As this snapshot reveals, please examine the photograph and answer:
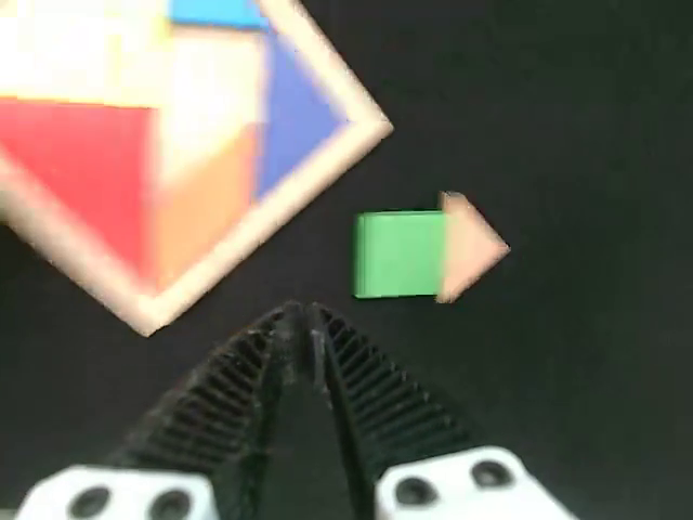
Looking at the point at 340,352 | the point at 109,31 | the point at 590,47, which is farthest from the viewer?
the point at 590,47

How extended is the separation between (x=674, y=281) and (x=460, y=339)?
11.4 cm

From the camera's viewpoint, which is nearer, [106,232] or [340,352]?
[340,352]

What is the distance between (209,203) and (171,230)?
0.062 ft

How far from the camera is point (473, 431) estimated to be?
8.8 centimetres

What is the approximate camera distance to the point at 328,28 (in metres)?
0.19

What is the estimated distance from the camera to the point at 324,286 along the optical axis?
0.22m

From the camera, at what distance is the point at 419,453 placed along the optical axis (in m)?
0.08

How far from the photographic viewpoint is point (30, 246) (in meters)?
0.19

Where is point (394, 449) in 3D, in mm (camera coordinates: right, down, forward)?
(9, 34, 86)

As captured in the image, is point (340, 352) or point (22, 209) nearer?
point (340, 352)

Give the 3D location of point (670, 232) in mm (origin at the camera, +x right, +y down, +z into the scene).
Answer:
(161, -9, 240)

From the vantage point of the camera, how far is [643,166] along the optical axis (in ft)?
0.75

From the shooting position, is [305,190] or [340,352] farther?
[305,190]

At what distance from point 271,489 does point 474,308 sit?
132 millimetres

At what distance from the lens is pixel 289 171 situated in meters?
0.20

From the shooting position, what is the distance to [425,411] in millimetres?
94

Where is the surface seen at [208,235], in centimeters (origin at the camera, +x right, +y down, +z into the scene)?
(-5.4, -0.7, 20.1)

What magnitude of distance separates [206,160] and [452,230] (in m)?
0.11

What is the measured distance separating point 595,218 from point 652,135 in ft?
0.14

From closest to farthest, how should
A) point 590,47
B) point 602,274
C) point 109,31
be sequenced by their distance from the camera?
point 109,31, point 590,47, point 602,274

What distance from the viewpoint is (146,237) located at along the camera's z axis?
0.20 m

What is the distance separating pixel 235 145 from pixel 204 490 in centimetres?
14.5
